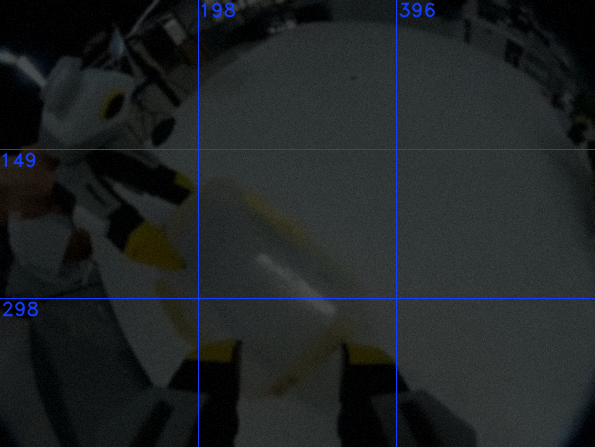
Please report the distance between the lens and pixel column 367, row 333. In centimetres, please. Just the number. 17
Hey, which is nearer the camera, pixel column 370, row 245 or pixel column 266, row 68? pixel column 370, row 245
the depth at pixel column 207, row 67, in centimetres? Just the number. 294
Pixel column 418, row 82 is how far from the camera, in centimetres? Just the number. 30
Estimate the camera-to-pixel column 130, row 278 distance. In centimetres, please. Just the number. 27
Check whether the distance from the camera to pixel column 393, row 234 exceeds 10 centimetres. Yes.
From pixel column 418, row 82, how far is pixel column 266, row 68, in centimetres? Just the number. 38
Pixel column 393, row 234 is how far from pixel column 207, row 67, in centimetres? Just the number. 430
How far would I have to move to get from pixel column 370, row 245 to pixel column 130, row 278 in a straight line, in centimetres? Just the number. 36
